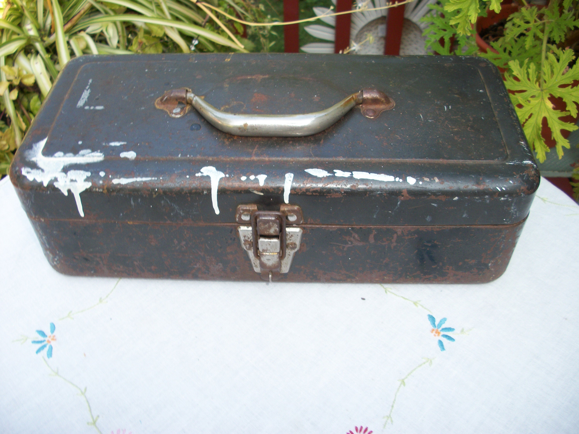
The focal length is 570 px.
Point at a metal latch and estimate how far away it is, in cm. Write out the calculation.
Location: (270, 238)
Edge pixels: (266, 210), (276, 279)
Apparent span = sqrt((276 - 266)^2 + (279 - 210)^2) = 70 px
Actual span ≈ 5.0 cm
Distance = focal length * actual span / apparent span = 570 * 5.0 / 70 = 40.7 cm
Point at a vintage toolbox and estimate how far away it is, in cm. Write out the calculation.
Location: (277, 170)
Edge pixels: (14, 166), (537, 170)
Apparent span = sqrt((537 - 14)^2 + (170 - 166)^2) = 523 px
Actual span ≈ 37.7 cm
Distance = focal length * actual span / apparent span = 570 * 37.7 / 523 = 41.1 cm
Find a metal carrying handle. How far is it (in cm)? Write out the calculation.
Location: (272, 122)
Edge pixels: (158, 108), (392, 106)
Apparent span = sqrt((392 - 158)^2 + (108 - 106)^2) = 234 px
Actual span ≈ 16.6 cm
Distance = focal length * actual span / apparent span = 570 * 16.6 / 234 = 40.4 cm
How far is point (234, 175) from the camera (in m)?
0.390
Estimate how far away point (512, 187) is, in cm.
38.2
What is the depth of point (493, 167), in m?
0.388
